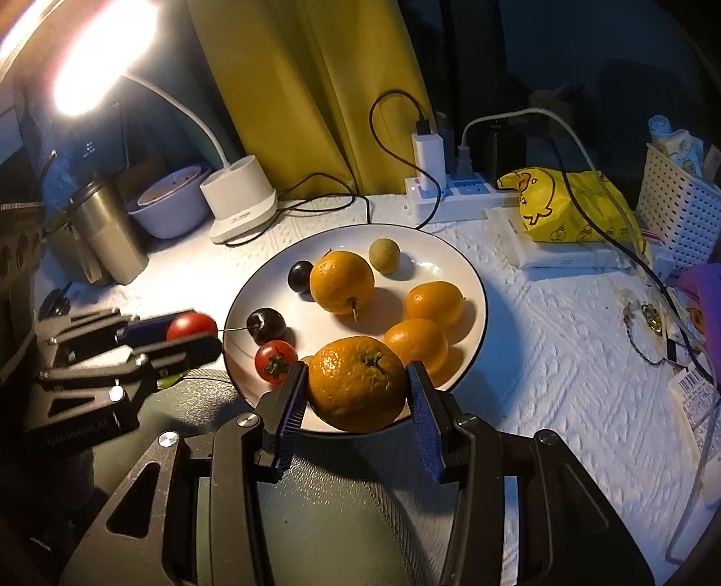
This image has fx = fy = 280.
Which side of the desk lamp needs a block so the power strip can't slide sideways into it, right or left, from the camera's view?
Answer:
right
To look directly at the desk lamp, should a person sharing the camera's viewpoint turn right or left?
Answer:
left
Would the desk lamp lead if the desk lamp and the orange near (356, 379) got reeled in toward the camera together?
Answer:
no
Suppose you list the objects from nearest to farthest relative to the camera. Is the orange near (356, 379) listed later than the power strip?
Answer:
no
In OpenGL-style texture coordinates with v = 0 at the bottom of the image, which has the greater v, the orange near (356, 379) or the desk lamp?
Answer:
the desk lamp
